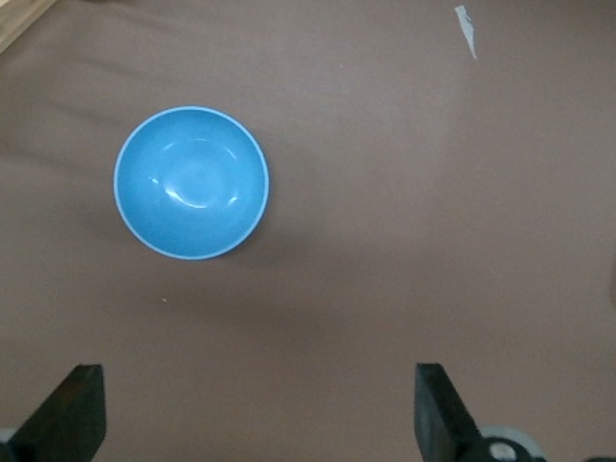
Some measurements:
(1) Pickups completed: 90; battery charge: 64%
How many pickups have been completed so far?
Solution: 90 pickups
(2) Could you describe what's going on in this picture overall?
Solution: The camera looks down at a mostly bare brown surface with a shiny blue bowl sitting on it. Two dark gripper fingers reach in from the bottom edge, spread apart and holding nothing between them. A small whitish scrap lies near the top, and a bit of light wood shows in the upper left corner.
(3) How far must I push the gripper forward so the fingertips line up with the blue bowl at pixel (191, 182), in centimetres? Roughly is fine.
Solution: Still 34 centimetres.
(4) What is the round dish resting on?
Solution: The blue bowl is resting on a plain brown surface.
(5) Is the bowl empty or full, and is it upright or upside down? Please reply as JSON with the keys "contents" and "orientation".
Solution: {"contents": "empty", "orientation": "upright"}
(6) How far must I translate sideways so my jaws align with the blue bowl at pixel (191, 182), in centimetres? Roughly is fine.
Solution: 9 centimetres left.
